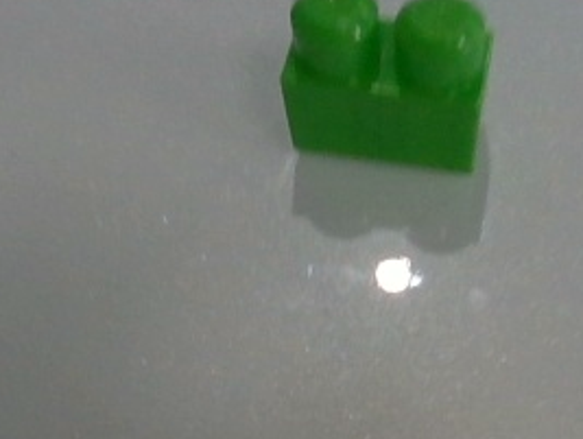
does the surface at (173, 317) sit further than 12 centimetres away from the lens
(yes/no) yes
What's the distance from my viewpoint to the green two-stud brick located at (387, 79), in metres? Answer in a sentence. The camera sees the green two-stud brick located at (387, 79) at a depth of 0.272 metres.
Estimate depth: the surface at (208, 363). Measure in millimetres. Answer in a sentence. The surface at (208, 363) appears at a camera distance of 275 millimetres.
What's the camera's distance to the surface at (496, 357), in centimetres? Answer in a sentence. The distance from the camera to the surface at (496, 357) is 26.5 centimetres.
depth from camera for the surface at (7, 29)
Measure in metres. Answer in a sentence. The surface at (7, 29) sits 0.361 metres from the camera.
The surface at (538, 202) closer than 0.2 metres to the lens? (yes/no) no
